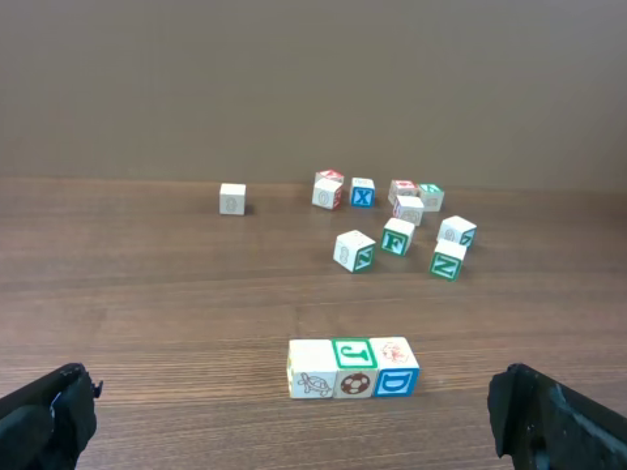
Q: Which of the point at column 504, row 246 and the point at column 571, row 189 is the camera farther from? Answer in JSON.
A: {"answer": "point at column 571, row 189"}
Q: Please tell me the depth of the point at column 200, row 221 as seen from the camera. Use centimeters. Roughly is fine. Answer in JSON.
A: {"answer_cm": 52}
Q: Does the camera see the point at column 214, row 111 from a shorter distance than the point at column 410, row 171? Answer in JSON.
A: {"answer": true}
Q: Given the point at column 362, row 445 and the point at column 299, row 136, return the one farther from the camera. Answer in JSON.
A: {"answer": "point at column 299, row 136"}
